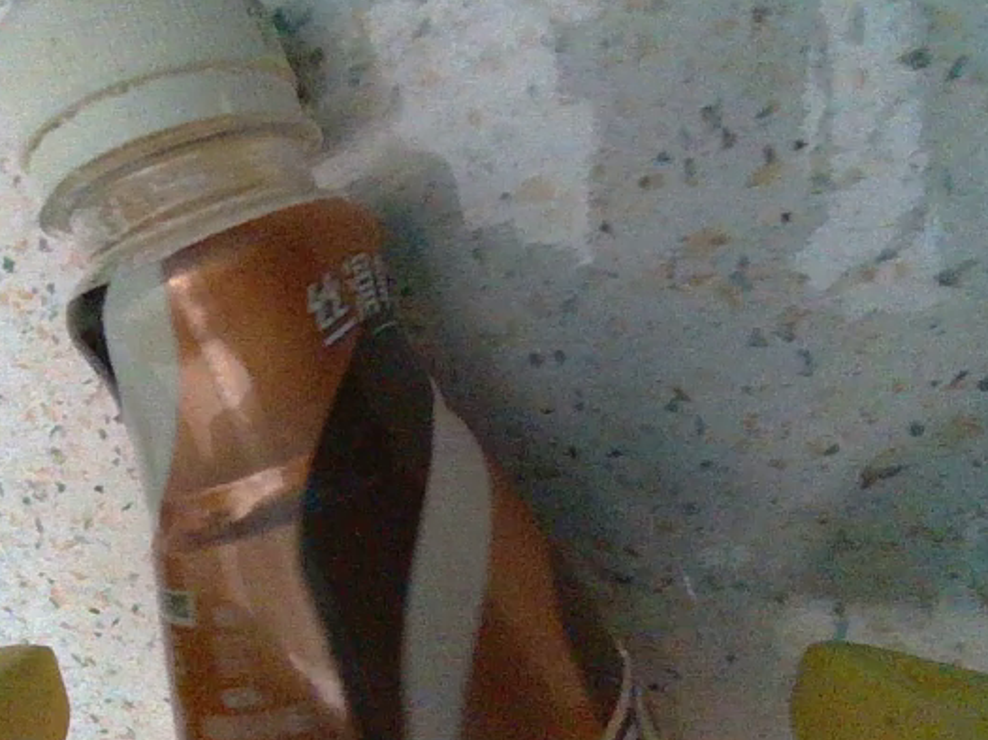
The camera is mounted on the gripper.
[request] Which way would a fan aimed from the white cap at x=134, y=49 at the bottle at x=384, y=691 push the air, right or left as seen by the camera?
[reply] Right
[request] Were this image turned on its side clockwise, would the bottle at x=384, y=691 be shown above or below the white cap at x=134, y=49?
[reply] Below
